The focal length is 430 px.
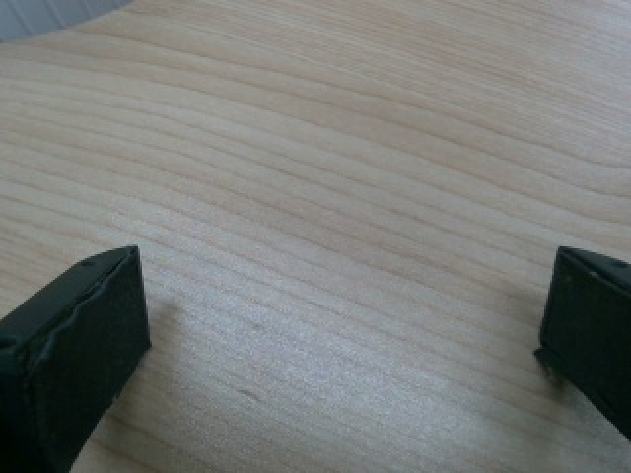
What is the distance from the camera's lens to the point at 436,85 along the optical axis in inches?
5.20

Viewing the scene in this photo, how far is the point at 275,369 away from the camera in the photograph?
0.09 m

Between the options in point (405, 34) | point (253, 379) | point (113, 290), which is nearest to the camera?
point (113, 290)

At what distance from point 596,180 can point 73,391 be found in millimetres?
130

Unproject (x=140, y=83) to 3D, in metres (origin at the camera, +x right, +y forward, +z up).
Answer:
(-0.054, 0.130, 0.047)

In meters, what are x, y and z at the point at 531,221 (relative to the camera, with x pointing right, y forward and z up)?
(0.055, 0.110, 0.004)

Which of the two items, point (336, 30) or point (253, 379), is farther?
point (336, 30)

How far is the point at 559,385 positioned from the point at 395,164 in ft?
0.21

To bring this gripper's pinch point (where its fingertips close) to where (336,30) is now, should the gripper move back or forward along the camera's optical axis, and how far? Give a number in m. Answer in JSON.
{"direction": "forward", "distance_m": 0.031}

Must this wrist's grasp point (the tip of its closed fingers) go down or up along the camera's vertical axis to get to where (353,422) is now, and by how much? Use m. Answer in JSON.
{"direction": "down", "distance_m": 0.030}

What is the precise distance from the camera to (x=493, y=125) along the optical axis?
12.5cm

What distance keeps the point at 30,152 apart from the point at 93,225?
3.3 centimetres

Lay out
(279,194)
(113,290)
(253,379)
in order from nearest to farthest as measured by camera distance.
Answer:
(113,290) < (253,379) < (279,194)

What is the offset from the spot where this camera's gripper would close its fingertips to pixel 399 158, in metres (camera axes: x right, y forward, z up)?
(0.017, 0.006, 0.030)

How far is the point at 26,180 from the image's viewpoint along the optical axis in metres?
0.11

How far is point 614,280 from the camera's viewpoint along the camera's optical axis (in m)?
0.07

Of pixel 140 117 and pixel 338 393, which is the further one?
pixel 140 117

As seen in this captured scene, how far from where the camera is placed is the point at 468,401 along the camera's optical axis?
0.09m

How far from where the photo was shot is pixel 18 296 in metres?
0.10

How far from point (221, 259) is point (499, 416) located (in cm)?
7.0

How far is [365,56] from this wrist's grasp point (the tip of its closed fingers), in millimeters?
72

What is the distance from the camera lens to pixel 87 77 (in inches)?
5.15

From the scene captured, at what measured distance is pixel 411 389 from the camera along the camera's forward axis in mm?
91

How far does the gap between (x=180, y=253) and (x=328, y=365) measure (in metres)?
0.04

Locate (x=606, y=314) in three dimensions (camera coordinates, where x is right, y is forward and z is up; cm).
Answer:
(4.9, 7.3, -1.3)

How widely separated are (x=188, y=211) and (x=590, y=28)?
0.15 m

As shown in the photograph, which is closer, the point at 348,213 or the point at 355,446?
the point at 355,446
